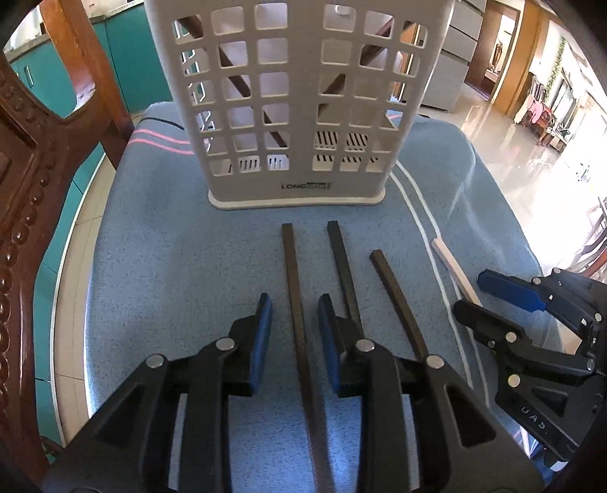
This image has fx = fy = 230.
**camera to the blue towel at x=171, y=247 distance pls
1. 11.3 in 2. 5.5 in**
2

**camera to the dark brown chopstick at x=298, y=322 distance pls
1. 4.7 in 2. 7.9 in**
1

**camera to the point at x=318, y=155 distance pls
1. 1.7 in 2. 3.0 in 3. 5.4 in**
3

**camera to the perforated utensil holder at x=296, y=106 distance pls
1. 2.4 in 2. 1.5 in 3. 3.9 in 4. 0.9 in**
3

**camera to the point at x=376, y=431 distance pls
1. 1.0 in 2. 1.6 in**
2

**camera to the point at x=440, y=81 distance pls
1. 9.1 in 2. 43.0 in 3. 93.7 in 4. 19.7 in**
2

